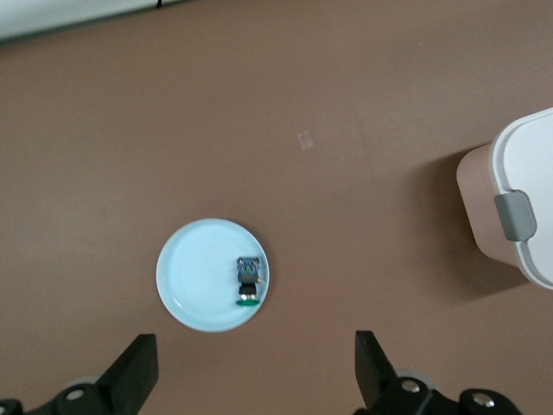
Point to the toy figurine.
x=250, y=282
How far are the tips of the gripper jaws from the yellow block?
can't see any yellow block
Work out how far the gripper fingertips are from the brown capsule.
no brown capsule in view
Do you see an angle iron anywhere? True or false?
false
